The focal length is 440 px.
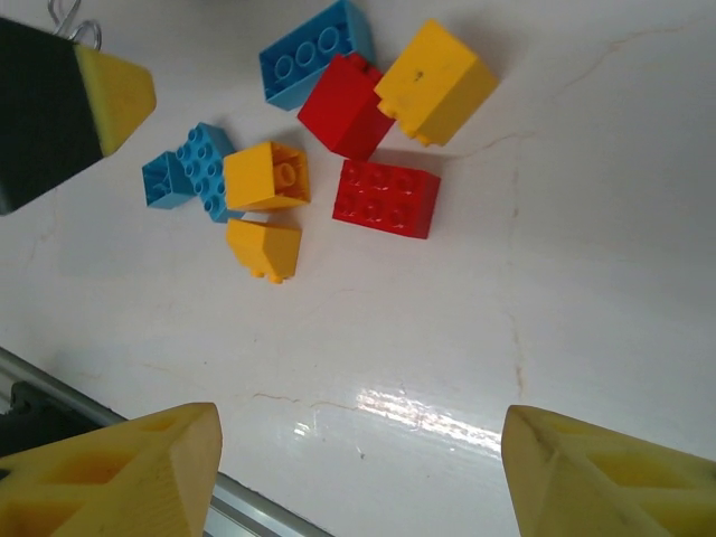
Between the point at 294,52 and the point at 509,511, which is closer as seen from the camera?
the point at 509,511

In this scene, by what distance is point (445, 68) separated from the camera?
0.184 m

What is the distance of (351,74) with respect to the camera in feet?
0.691

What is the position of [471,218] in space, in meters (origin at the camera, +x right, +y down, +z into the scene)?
(0.055, -0.024, 0.210)

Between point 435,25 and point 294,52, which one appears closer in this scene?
point 435,25

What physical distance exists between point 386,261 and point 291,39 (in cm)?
13.5

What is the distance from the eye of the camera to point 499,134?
202 millimetres

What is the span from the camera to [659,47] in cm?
16.9

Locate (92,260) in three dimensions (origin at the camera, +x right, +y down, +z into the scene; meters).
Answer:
(-0.247, -0.008, 0.408)

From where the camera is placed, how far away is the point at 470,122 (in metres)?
0.210

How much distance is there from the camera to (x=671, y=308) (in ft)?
0.546

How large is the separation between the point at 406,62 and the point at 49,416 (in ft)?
1.502

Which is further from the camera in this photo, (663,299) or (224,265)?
(224,265)

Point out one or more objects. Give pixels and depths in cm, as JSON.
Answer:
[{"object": "small blue bricks", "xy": [189, 168], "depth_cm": 29.5}, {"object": "flat red brick", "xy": [385, 197], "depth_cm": 21.4}]

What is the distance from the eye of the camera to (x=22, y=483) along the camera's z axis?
0.199 ft

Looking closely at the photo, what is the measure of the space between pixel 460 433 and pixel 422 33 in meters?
0.185

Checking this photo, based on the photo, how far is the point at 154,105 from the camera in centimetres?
17.1

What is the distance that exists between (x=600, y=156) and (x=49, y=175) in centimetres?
20.4
